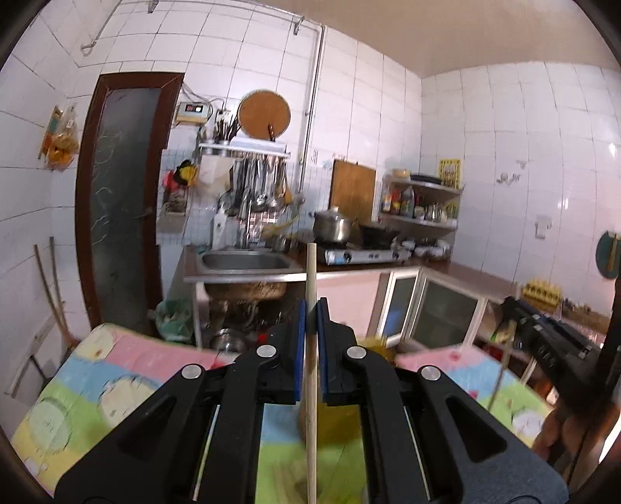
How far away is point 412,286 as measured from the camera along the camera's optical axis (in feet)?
5.407

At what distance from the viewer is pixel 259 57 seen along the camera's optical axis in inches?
50.69

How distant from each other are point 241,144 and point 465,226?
1930 mm

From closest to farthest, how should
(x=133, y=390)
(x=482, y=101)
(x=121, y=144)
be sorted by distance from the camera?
1. (x=133, y=390)
2. (x=121, y=144)
3. (x=482, y=101)

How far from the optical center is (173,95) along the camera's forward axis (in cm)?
111.3

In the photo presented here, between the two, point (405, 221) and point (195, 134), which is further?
point (405, 221)

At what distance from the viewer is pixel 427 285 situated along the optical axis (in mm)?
1590

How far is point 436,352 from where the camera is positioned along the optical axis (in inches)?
21.14

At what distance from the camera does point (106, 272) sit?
3.832ft

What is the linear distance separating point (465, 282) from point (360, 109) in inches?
62.65

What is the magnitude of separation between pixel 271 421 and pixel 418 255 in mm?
1942

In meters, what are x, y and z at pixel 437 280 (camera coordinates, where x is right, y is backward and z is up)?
(0.883, -1.494, -0.235)

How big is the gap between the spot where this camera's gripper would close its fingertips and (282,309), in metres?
1.379

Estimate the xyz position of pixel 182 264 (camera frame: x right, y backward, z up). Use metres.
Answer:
(-0.837, -1.411, -0.116)

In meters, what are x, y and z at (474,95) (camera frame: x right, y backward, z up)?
(1.562, -1.540, 1.450)

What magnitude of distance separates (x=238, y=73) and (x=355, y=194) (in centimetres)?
130.7

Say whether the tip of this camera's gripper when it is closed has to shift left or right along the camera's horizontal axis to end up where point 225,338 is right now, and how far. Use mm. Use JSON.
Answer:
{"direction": "left", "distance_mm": 469}

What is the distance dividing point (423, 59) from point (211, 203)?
2.393 m

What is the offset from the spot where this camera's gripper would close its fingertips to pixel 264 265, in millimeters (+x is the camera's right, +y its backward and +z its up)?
(-237, -1103, -64)

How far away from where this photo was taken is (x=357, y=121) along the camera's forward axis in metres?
1.787

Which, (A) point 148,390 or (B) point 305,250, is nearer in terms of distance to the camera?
(A) point 148,390

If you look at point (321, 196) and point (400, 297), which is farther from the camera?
point (321, 196)

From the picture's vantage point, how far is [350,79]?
1.659 m

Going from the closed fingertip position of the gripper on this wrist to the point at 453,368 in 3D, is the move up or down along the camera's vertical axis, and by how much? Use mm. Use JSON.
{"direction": "down", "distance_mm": 269}

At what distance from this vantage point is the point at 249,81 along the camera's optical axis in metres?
1.317

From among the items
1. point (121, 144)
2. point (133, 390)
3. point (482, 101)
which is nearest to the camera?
point (133, 390)

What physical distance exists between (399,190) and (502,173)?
980 mm
